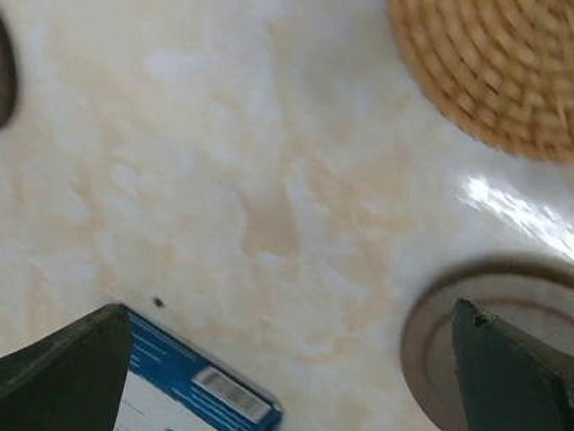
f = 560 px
With pixel x increasing to the right, is the image centre's x minus the light tan woven round coaster at (x=563, y=29)'s x-coordinate negative or positive?
negative
If this image were projected onto a see-through screen, is the blue-and-white box at (x=197, y=428) on the left or right for viewers behind the screen?
right
Which half, bottom or top, does the light tan woven round coaster at (x=563, y=29) occupy after the frame is given a three-quarter turn clockwise?
top
